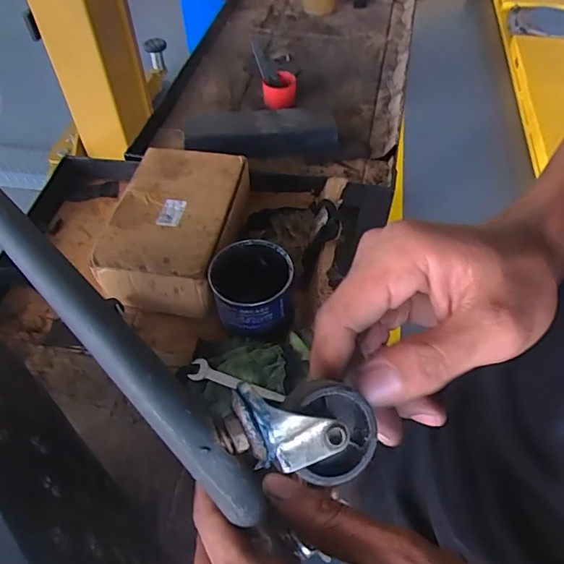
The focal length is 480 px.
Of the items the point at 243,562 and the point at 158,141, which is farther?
the point at 158,141

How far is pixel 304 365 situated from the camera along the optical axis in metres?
0.543

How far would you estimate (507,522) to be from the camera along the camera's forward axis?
0.262 meters

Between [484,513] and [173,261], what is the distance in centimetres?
44.9

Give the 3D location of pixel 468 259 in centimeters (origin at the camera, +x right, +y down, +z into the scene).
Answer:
(8.2, -1.0, 21.1)

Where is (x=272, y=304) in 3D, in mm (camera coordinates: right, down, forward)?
(-11, 26, 563)

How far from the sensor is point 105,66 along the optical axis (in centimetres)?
184.5

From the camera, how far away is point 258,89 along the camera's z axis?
1.014 metres

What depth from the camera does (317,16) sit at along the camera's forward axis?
1.199m

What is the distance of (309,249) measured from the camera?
0.665 meters

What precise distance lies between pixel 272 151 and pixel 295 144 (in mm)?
43

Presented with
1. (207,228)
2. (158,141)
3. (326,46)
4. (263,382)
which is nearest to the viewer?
(263,382)

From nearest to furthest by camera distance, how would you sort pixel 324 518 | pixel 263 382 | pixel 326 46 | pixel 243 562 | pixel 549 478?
pixel 243 562 < pixel 324 518 < pixel 549 478 < pixel 263 382 < pixel 326 46

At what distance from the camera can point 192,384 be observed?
563mm

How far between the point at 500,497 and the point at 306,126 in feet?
2.329

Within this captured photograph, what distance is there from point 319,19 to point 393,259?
1.173 m

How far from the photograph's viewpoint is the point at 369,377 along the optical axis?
0.203 meters

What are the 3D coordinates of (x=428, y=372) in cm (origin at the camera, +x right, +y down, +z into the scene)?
(6.1, 3.7, 19.9)

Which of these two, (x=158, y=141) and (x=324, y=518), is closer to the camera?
(x=324, y=518)

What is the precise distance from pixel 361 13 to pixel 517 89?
1443 millimetres

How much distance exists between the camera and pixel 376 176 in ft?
2.687

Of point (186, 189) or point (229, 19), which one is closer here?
point (186, 189)

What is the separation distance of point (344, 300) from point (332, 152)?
0.704 meters
